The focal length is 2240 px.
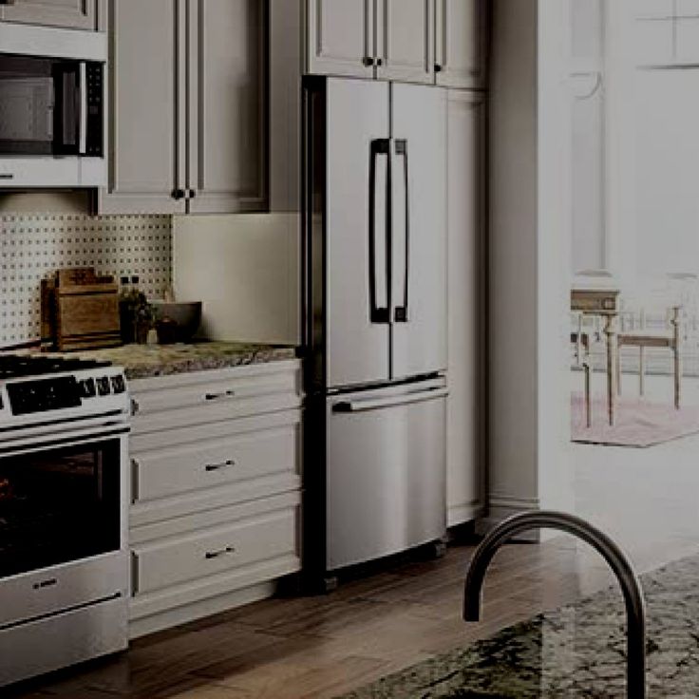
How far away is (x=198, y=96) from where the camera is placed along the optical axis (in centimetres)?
727

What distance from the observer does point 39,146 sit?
6.42 m

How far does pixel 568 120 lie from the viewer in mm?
9265

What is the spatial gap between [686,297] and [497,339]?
6590 millimetres

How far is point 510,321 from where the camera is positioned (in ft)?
29.5

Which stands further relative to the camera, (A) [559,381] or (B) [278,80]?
(A) [559,381]

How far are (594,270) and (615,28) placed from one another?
184 cm

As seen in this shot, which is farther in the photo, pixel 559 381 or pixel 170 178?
pixel 559 381

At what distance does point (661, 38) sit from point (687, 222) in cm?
133

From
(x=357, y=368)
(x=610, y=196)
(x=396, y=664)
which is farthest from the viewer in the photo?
(x=610, y=196)

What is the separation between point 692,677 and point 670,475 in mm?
8775

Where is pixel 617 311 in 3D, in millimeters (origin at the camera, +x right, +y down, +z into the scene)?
(1562, -218, 13046)

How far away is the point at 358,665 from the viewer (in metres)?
6.56

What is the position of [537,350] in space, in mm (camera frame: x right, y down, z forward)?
(749, 6, 8944)

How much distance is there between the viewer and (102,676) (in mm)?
6380

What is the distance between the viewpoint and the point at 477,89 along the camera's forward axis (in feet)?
29.3

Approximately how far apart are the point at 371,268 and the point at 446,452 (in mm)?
1101

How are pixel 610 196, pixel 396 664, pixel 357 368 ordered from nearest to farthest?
pixel 396 664
pixel 357 368
pixel 610 196

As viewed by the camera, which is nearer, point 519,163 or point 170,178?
point 170,178

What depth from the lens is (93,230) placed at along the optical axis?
24.9 feet

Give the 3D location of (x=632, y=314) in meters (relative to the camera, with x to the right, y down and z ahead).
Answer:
(2.00, -0.25, 15.84)

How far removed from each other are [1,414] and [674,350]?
338 inches

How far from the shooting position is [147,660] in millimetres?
6615
